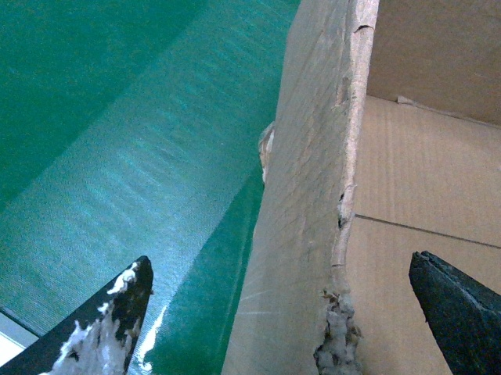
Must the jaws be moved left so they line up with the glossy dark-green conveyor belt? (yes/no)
Yes
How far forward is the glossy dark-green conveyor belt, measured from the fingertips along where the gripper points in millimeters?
232
